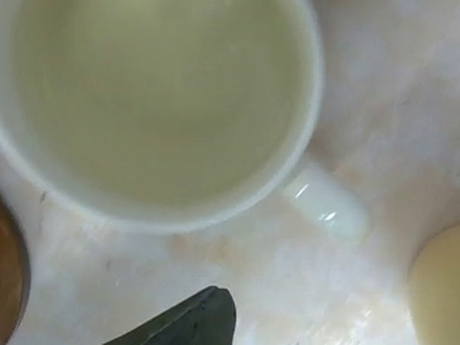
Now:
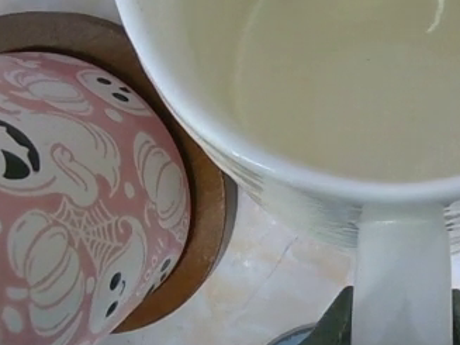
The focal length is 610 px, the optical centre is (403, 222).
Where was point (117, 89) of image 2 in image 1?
out of view
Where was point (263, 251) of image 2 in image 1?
[54, 326]
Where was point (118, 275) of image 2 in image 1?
out of view
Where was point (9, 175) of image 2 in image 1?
out of view
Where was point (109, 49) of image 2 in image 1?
out of view
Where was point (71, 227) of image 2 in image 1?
out of view
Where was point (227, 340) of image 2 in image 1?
out of view
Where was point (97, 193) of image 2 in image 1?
out of view
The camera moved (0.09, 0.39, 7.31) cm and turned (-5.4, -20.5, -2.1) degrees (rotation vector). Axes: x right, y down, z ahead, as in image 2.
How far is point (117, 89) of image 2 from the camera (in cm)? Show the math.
Same point in image 1: out of view, so can't triangulate
Depth by eye ≈ 17.6 cm
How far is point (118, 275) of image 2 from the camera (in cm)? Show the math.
Same point in image 1: out of view, so can't triangulate
Depth by eye ≈ 15.1 cm
